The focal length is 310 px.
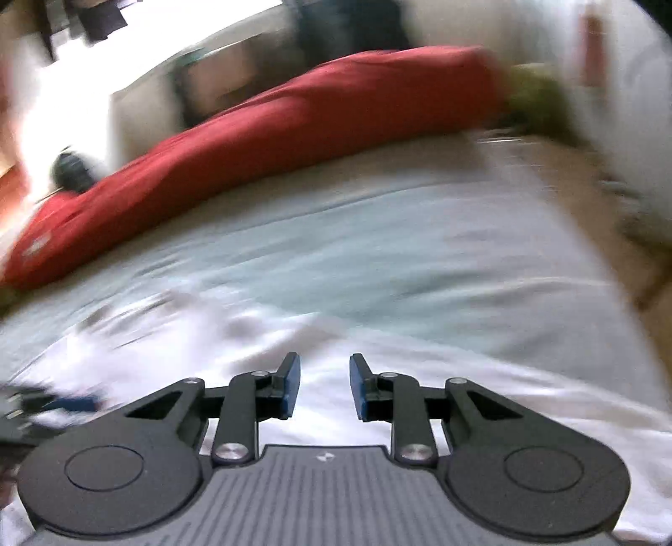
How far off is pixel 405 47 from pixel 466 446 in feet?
6.107

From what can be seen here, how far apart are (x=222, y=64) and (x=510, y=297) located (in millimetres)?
1680

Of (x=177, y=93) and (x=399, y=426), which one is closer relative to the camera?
(x=399, y=426)

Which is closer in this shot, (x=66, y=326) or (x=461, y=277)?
(x=461, y=277)

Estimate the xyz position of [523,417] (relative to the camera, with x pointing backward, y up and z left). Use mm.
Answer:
(-60, -31, -48)

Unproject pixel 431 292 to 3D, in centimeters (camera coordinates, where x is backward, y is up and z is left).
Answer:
(-24.6, -0.2, -8.6)

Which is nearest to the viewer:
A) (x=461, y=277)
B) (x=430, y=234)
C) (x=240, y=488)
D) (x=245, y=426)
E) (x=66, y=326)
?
(x=240, y=488)

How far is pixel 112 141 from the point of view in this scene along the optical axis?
1875 mm

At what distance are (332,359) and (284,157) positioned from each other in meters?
0.383

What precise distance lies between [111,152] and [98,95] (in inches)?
22.65

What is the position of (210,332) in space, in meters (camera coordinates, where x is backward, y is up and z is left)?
(-0.288, -0.042, 0.111)

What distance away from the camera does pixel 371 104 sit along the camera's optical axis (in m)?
0.433

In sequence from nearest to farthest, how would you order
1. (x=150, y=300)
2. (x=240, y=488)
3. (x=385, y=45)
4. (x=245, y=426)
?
1. (x=240, y=488)
2. (x=245, y=426)
3. (x=150, y=300)
4. (x=385, y=45)

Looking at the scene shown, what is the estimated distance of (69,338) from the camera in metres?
0.392

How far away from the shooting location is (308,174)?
1.580 ft

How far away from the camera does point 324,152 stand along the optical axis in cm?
48.3

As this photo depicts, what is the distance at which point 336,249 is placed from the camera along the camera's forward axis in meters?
0.325

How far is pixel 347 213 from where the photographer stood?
0.368 metres

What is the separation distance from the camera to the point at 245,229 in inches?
16.64

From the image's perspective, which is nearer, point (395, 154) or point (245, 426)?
point (245, 426)

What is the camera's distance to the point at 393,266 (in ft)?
0.921

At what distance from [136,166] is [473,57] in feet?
2.816

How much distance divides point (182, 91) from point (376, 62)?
4.741 ft
